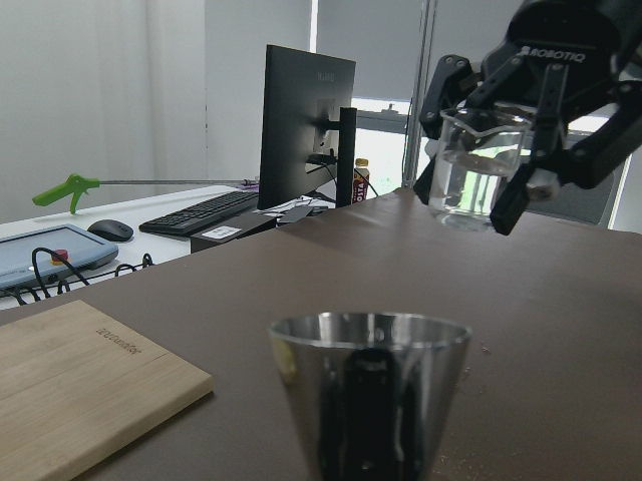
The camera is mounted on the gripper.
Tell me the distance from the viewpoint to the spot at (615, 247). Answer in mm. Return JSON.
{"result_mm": 969}
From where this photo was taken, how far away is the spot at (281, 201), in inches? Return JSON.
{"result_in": 40}
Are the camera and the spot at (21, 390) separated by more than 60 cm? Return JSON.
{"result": false}
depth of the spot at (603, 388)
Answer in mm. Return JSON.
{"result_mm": 495}
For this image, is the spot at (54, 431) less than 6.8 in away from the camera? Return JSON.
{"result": false}
